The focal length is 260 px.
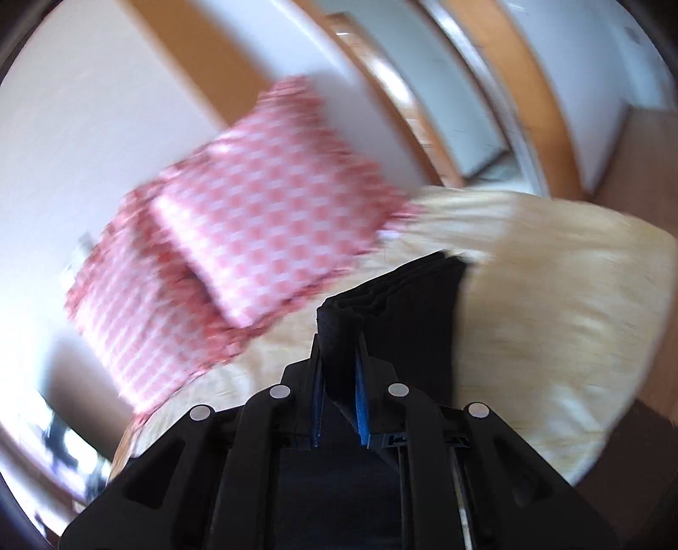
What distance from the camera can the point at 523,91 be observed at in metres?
0.801

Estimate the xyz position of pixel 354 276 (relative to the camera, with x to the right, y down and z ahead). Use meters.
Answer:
(0.027, 0.000, 0.442)

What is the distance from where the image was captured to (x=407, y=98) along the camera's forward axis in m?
1.786

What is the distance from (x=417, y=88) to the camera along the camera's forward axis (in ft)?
5.669

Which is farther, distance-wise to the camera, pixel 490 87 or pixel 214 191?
pixel 490 87

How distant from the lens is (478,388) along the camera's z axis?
0.173 metres

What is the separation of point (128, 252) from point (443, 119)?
7.857ft

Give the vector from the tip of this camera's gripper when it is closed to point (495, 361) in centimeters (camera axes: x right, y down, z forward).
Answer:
(12.6, 3.2, 4.8)

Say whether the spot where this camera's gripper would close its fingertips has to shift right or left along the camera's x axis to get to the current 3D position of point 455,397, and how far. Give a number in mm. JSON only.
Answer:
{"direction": "right", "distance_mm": 91}

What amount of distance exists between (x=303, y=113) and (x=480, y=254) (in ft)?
1.401

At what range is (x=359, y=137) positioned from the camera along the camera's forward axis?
0.565 m

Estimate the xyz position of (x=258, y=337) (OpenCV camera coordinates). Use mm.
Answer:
(-154, 116, 481)

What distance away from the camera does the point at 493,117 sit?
74.10 inches

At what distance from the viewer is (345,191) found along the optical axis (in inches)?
17.62

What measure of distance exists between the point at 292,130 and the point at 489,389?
48.5 centimetres

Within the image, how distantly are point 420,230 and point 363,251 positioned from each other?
0.366ft

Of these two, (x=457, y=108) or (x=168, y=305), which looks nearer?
(x=168, y=305)

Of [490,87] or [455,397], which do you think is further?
[490,87]

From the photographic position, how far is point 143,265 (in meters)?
0.466

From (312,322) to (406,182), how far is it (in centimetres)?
44.3

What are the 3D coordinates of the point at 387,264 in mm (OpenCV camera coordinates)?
(74, -20, 398)

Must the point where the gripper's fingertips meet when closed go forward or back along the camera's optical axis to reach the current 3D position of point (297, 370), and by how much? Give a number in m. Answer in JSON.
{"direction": "back", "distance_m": 0.037}

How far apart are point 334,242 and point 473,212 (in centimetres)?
24.0

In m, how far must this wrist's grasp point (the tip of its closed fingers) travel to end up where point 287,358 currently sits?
0.277

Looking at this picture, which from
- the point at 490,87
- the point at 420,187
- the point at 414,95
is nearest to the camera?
the point at 420,187

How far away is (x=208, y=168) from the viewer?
1.420 ft

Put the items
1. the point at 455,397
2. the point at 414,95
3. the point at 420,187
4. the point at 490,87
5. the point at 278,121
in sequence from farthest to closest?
the point at 414,95
the point at 490,87
the point at 420,187
the point at 278,121
the point at 455,397
